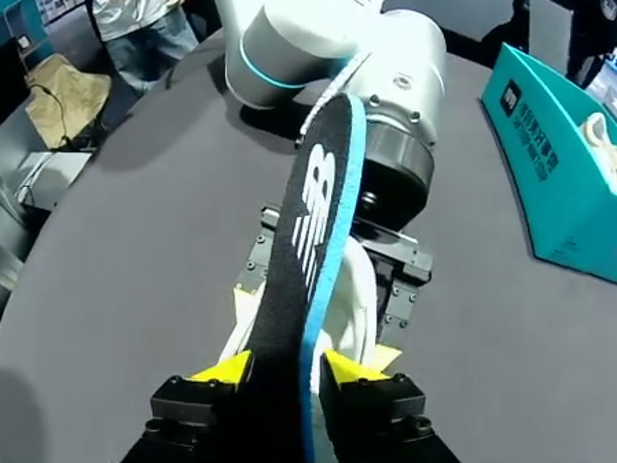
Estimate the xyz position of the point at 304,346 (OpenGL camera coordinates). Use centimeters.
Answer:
(-0.1, -3.7, -8.9)

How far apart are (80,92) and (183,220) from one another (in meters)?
1.609

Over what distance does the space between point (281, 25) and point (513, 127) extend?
370mm

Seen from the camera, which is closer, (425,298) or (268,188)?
(425,298)

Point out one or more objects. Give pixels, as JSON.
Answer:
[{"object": "insole", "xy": [303, 246]}]

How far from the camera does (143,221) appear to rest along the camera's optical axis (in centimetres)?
27.8

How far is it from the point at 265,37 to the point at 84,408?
38.4cm

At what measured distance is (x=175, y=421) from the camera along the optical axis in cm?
6.4

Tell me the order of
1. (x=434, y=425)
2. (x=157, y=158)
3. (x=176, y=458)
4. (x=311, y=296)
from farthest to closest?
1. (x=157, y=158)
2. (x=434, y=425)
3. (x=311, y=296)
4. (x=176, y=458)

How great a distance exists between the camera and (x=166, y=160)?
33.0 cm

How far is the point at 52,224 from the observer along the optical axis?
0.271 meters

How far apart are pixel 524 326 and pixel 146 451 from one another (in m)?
0.325

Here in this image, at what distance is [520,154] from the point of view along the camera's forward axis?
331 mm

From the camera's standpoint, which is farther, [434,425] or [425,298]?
[425,298]

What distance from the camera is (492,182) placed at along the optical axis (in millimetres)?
338

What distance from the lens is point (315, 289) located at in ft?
0.299

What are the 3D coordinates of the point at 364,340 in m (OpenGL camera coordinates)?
(0.028, -0.053, -0.134)

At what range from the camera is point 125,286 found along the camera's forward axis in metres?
0.237
